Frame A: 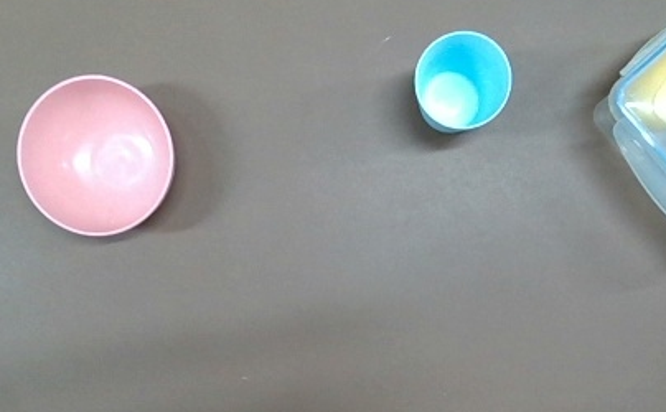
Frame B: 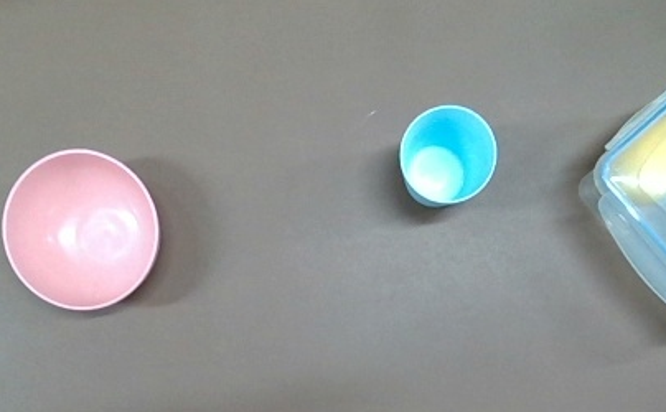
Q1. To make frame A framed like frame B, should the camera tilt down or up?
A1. Up

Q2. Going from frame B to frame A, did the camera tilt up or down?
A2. Down

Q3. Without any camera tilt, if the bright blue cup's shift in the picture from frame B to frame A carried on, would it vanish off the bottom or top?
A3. Top

